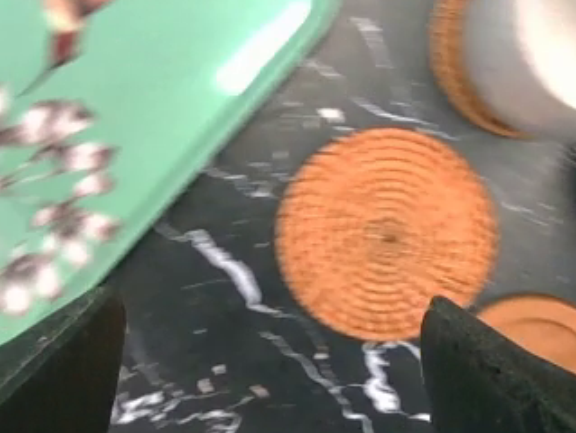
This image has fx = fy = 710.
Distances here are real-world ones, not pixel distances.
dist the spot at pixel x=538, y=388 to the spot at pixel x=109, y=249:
289mm
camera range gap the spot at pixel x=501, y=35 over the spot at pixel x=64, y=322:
145mm
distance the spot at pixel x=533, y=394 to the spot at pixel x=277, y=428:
299mm
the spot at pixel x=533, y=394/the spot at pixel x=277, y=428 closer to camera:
the spot at pixel x=533, y=394
